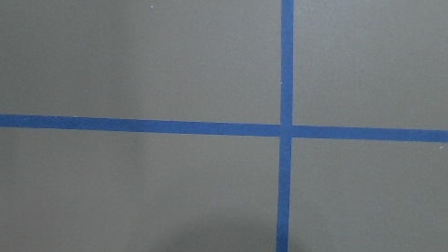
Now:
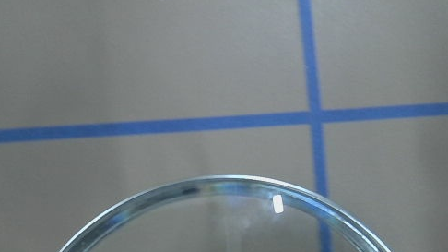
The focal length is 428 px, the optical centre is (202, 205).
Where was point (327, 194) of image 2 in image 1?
[290, 204]
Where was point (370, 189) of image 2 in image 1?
[330, 204]
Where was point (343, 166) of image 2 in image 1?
[307, 180]
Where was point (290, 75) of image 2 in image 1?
[266, 89]
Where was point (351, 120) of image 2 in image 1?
[319, 137]
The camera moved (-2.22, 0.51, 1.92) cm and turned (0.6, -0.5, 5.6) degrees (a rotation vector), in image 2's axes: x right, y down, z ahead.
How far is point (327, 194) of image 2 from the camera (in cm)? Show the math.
Same point in image 1: (290, 204)
Lens distortion: small
With the camera's turn undone = (290, 204) rotated by (-0.6, 0.5, -5.6) degrees = (294, 200)
Shift in x = 294 - 327 = -33 px
Pixels from centre = 294 - 202 = 92 px
Depth = (focal length × move right - pixels from centre × move ahead) / shift = (428 × (-2.22) - 92 × 1.92) / (-33) = (-950.16 - 176.64) / (-33) = -1126.8 / (-33) = 34.1 cm
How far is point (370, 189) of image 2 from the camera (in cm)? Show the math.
Same point in image 1: (330, 204)
Lens distortion: small
With the camera's turn undone = (330, 204) rotated by (-0.6, 0.5, -5.6) degrees = (334, 196)
Shift in x = 334 - 370 = -36 px
Pixels from centre = 334 - 202 = 132 px
Depth = (focal length × move right - pixels from centre × move ahead) / shift = (428 × (-2.22) - 132 × 1.92) / (-36) = (-950.16 - 253.44) / (-36) = -1203.6 / (-36) = 33.4 cm
